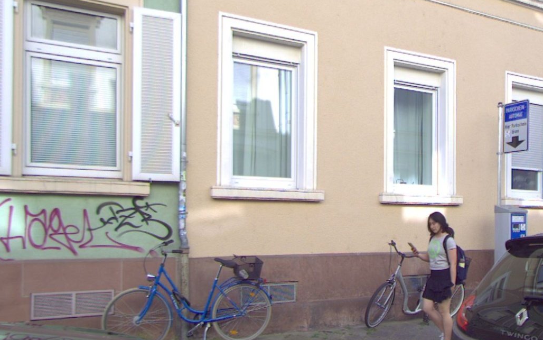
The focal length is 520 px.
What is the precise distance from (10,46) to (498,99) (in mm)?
6594

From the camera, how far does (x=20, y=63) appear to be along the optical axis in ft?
19.8

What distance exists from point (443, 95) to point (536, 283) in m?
5.02

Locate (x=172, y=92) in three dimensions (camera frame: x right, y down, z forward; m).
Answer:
(-1.10, -0.83, 6.27)

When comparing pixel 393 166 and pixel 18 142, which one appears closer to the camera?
pixel 18 142

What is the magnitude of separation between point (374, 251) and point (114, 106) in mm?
3788

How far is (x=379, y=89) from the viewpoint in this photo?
7.53 meters

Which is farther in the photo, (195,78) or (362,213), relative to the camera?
(362,213)

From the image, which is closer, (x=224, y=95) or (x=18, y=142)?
(x=18, y=142)

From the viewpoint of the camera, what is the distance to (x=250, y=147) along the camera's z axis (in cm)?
747

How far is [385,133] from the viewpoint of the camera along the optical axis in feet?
24.5

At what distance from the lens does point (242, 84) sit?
748 cm

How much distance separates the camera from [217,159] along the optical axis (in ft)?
21.5

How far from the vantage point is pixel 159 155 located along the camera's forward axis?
20.3 feet

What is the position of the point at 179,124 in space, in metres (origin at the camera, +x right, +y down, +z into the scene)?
(-1.04, -0.49, 6.30)

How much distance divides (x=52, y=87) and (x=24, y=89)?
0.92 ft

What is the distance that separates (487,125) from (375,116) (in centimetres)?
211

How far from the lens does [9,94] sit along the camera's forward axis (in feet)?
19.1

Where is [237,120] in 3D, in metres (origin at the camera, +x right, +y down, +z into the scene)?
(-0.44, -0.65, 7.49)

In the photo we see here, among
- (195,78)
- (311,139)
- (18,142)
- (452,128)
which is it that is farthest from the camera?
(452,128)

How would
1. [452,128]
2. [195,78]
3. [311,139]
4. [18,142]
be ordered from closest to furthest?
[18,142], [195,78], [311,139], [452,128]

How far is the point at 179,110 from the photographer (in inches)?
249

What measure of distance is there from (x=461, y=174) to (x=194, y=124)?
4198 millimetres
